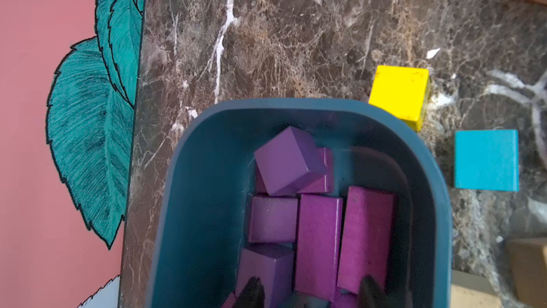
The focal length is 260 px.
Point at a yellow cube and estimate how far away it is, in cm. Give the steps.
Pixel: (400, 89)
Edges: (371, 90), (426, 101)
Span in the image = sqrt((426 - 371)**2 + (101 - 90)**2) = 56 px
Real span ~ 3.1 cm
Depth = focal length * real span / span in the image = 260 * 3.1 / 56 = 14.4 cm
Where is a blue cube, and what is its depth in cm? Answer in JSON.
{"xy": [485, 149], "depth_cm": 13.9}
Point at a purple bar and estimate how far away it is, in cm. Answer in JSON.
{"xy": [320, 217], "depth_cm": 17.4}
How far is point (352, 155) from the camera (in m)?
0.18
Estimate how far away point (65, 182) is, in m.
0.28
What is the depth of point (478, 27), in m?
0.16
